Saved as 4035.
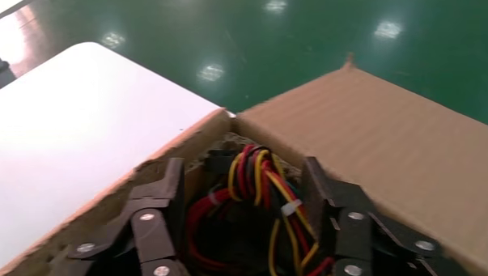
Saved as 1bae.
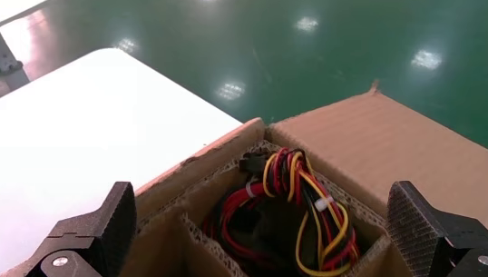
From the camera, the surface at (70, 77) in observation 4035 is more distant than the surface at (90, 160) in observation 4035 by 5.9 inches.
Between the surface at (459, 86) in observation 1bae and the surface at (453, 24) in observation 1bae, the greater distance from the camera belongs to the surface at (453, 24) in observation 1bae.
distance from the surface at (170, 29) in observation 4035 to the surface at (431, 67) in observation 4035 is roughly 53.3 inches
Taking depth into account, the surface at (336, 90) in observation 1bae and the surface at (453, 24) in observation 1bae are 33.7 inches apart.
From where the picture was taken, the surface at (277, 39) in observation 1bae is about 83.5 inches away.
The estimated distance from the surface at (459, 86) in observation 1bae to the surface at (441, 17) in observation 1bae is 24.2 inches.
